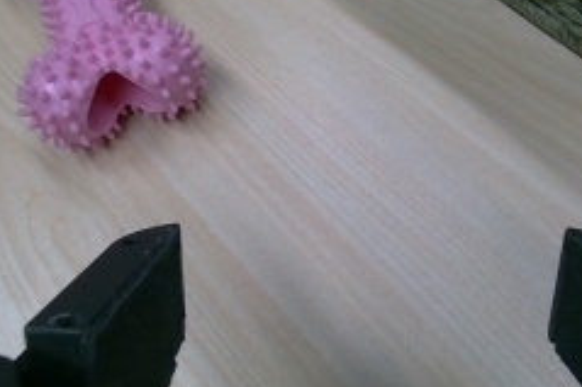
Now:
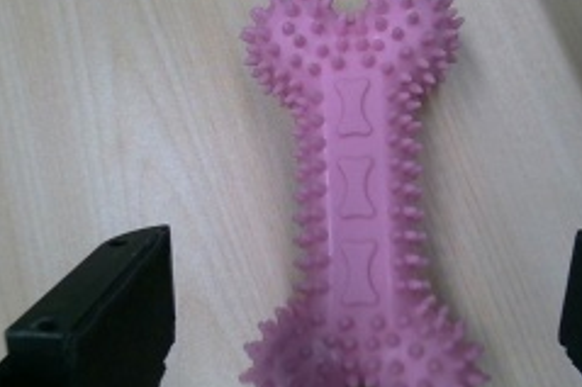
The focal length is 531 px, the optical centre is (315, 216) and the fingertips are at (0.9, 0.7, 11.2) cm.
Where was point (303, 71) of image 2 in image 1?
out of view
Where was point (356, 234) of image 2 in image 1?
out of view
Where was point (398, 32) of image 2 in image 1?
out of view
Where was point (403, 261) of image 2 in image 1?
[118, 0]
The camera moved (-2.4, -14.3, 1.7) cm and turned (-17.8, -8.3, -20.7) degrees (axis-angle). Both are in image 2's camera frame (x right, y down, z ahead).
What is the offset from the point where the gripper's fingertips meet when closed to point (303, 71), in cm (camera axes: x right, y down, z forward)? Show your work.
Same point in image 1: out of view, so can't triangulate
Depth ≈ 13.5 cm
Right of the camera = (x − centre x) × depth / focal length = (303 − 315) × 13.5 / 531 = -0.3 cm
Down from the camera = (y − centre y) × depth / focal length = (71 − 216) × 13.5 / 531 = -3.7 cm
Offset = (right, down, depth) − fingertips = (-0.3, -3.7, 13.5) − (0.9, 0.7, 11.2) = (-1.2, -4.4, 2.3) cm
Would the fingertips close on that exact spot? no
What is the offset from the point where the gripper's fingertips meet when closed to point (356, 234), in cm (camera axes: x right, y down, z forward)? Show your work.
Same point in image 1: out of view, so can't triangulate
Depth ≈ 12.6 cm
Right of the camera = (x − centre x) × depth / focal length = (356 − 315) × 12.6 / 531 = 1.0 cm
Down from the camera = (y − centre y) × depth / focal length = (234 − 216) × 12.6 / 531 = 0.4 cm
Offset = (right, down, depth) − fingertips = (1.0, 0.4, 12.6) − (0.9, 0.7, 11.2) = (0.1, -0.3, 1.4) cm
Would the fingertips close on that exact spot? maybe
